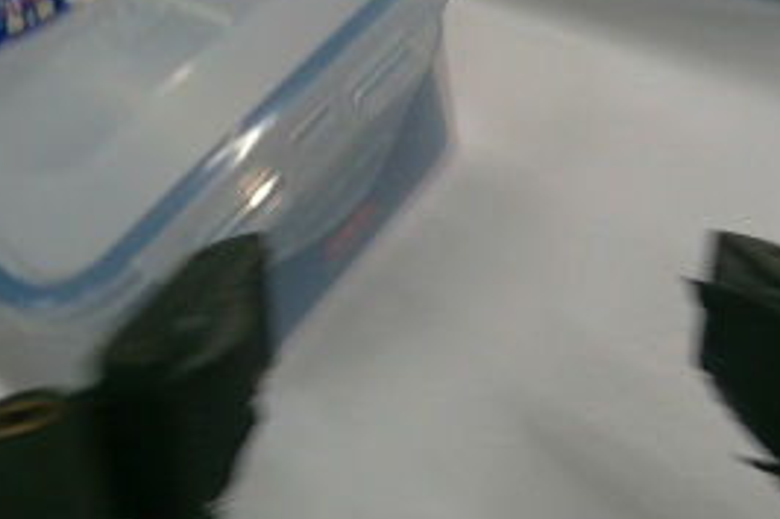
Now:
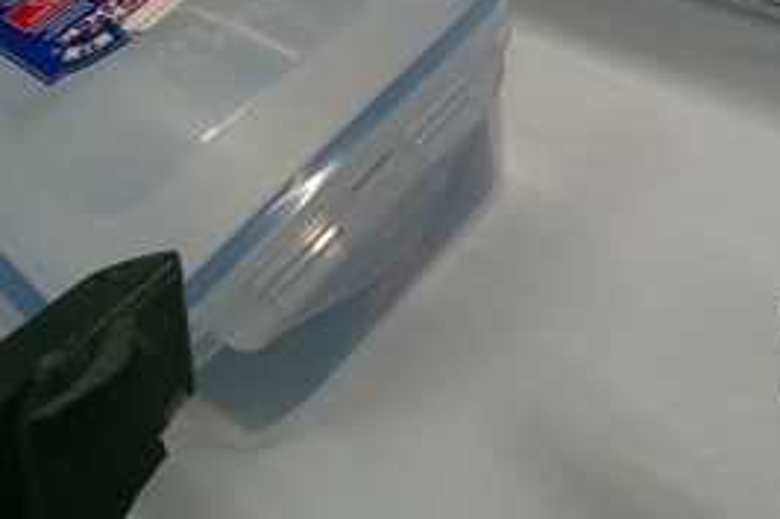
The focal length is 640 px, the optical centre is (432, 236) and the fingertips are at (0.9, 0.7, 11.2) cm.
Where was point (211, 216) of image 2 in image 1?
[152, 174]
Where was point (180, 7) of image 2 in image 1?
out of view
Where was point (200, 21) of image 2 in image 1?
out of view
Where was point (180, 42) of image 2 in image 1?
[122, 9]
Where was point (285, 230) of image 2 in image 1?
[225, 182]
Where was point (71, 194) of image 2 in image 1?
[14, 160]
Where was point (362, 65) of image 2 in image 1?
[300, 23]
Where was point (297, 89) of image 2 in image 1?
[237, 48]
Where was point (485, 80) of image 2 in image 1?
[424, 34]
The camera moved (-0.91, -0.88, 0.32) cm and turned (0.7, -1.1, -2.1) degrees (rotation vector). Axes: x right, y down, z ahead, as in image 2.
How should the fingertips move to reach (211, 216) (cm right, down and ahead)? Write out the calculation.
Match in image 1: (152, 174)
Lens distortion: small
Without the rotation = (152, 174) rotated by (-0.7, 1.1, 2.1) degrees = (169, 172)
Shift in y = 172 − 216 = -44 px
Pixels from centre = 172 − 236 = -64 px
Depth = (focal length × move down − pixels from centre × move ahead) ÷ shift = (640 × (-0.88) − (-64) × 0.32) ÷ (-44) = (-563.2 − (-20.48)) ÷ (-44) = -542.72 ÷ (-44) = 12.3 cm
Right of the camera = (x − centre x) × depth ÷ focal length = (211 − 432) × 12.3 ÷ 640 = -4.2 cm
Down from the camera = (y − centre y) × depth ÷ focal length = (216 − 236) × 12.3 ÷ 640 = -0.4 cm
Offset = (right, down, depth) − fingertips = (-4.2, -0.4, 12.3) − (0.9, 0.7, 11.2) = (-5.1, -1.1, 1.1) cm
Would the fingertips close on that exact spot? no
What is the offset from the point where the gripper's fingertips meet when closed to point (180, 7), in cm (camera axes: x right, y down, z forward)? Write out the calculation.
Match in image 1: out of view, so can't triangulate
Depth ≈ 15.2 cm
Right of the camera = (x − centre x) × depth ÷ focal length = (180 − 432) × 15.2 ÷ 640 = -6.0 cm
Down from the camera = (y − centre y) × depth ÷ focal length = (7 − 236) × 15.2 ÷ 640 = -5.4 cm
Offset = (right, down, depth) − fingertips = (-6.0, -5.4, 15.2) − (0.9, 0.7, 11.2) = (-6.9, -6.1, 4.0) cm
Would the fingertips close on that exact spot? no
